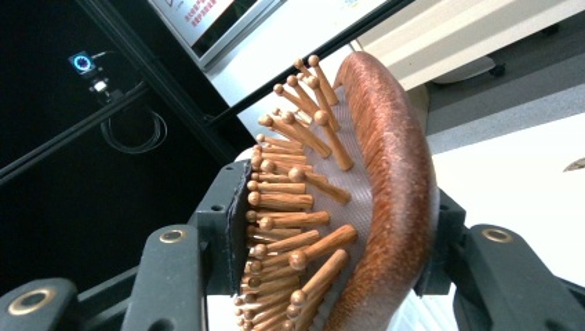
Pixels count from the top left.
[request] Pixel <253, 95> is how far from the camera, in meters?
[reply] 1.215 m
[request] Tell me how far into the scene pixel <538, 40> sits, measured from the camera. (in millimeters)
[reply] 1506 mm
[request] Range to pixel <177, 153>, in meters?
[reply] 1.439 m
